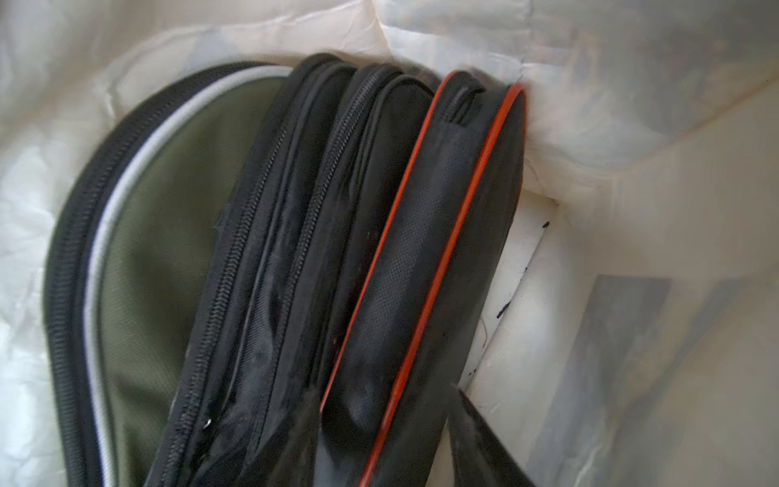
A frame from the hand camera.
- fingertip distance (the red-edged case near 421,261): 48 mm
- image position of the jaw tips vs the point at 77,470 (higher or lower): higher
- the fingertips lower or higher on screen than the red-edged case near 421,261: lower
